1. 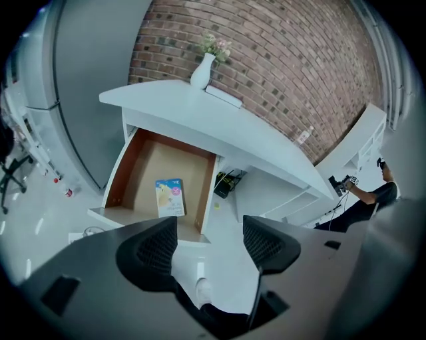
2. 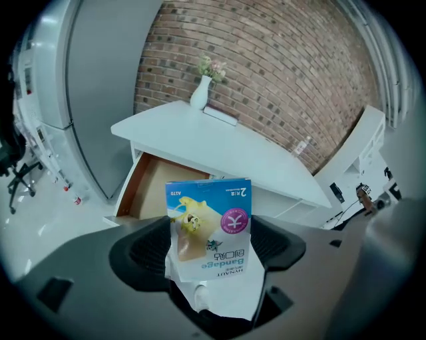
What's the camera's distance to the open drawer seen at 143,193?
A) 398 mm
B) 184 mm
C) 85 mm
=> A) 398 mm
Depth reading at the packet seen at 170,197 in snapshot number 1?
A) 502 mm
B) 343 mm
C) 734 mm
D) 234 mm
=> B) 343 mm
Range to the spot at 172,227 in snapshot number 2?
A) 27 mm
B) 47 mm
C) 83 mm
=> C) 83 mm
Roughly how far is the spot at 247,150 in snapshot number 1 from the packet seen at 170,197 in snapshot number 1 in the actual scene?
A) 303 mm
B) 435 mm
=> A) 303 mm
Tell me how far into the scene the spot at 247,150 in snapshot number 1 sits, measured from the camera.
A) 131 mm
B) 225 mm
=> B) 225 mm
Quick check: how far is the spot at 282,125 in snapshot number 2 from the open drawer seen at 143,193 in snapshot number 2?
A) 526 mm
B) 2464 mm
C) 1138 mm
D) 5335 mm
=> C) 1138 mm
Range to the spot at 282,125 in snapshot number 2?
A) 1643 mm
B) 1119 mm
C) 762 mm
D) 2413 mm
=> C) 762 mm
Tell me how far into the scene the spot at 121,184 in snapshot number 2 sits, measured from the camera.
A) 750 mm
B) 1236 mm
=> A) 750 mm
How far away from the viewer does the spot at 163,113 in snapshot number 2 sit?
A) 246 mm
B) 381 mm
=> B) 381 mm
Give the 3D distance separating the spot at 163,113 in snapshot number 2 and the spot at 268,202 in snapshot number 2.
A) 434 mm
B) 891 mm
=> B) 891 mm
